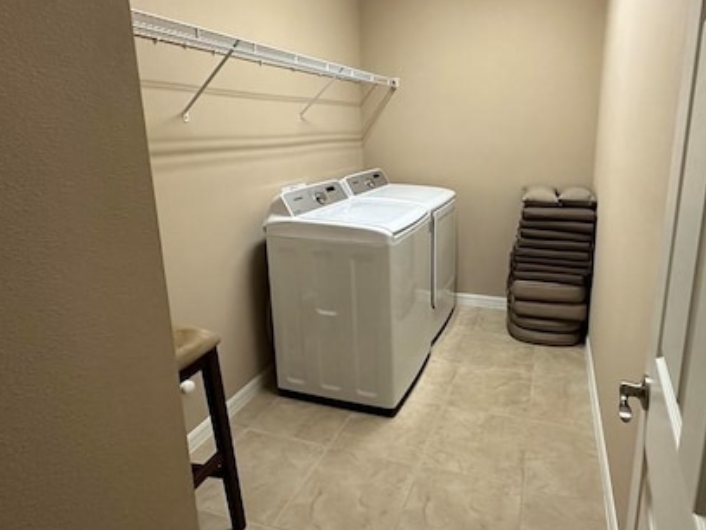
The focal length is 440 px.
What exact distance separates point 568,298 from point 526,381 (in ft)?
2.05

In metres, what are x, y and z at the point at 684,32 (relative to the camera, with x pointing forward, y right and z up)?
(0.86, 0.77, 0.54)

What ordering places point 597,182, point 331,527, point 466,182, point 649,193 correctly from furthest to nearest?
1. point 466,182
2. point 597,182
3. point 331,527
4. point 649,193

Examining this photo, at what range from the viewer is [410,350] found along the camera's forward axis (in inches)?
94.4

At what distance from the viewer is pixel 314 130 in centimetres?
281

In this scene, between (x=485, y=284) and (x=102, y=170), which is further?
(x=485, y=284)

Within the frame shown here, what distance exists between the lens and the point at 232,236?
7.50 feet

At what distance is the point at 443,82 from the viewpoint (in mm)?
3029

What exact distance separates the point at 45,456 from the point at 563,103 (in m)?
3.06

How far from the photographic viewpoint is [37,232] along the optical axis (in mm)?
667

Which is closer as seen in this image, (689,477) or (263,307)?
(689,477)

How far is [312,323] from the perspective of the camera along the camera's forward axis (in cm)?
232

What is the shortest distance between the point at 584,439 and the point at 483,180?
1.83 meters

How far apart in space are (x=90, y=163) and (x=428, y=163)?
2.79 m

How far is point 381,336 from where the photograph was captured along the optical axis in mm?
2162

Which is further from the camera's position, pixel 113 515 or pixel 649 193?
pixel 649 193

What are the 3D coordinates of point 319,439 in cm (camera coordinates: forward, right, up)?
(221, -12, -79)

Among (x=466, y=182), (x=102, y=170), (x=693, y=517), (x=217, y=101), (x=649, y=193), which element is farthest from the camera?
(x=466, y=182)

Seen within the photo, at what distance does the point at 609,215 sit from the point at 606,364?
696 mm

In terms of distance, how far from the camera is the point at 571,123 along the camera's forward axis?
276 centimetres

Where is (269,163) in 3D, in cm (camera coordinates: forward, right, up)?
(245, -42, 56)

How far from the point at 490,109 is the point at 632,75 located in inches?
60.2

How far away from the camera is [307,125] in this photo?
2.74 m
